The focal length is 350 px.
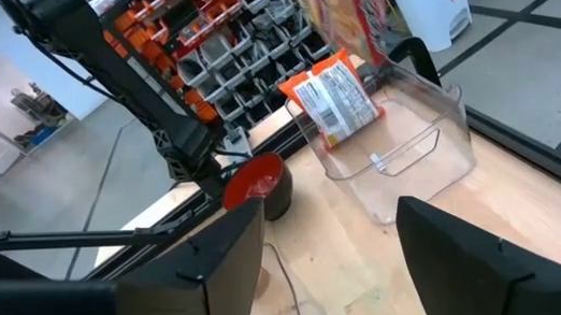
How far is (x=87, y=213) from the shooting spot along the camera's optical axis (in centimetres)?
341.2

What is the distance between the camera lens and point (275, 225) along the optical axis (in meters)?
0.532

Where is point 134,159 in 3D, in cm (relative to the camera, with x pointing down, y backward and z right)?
(2.1, -369.3, -151.9)

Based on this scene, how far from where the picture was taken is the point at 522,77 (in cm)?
153.6

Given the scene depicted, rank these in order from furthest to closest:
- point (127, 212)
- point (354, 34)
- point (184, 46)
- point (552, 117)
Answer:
point (127, 212) → point (184, 46) → point (552, 117) → point (354, 34)

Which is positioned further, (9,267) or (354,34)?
(9,267)

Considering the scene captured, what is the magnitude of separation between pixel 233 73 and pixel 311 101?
172.7cm

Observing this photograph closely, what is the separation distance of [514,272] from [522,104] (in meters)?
1.728

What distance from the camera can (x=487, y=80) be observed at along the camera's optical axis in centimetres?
165.3

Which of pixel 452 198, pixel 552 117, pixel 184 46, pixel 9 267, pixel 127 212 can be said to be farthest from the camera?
pixel 127 212

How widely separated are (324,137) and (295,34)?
1.721 m

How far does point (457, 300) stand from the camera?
0.072 m

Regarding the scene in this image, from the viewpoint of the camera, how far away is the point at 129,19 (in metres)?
2.058

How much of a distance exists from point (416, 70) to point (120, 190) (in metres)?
3.265

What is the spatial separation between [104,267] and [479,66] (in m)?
1.877

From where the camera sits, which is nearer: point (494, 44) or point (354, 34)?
point (354, 34)

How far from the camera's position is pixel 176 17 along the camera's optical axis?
6.608 feet

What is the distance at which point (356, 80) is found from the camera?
0.511m

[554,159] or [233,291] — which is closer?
[233,291]

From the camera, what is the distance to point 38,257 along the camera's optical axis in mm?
3338

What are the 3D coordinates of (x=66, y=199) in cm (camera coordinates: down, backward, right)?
(47.7, -405.2, -244.2)

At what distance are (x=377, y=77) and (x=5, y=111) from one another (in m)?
5.716

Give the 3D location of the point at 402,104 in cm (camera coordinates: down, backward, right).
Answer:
(-8.4, -54.3, 19.5)
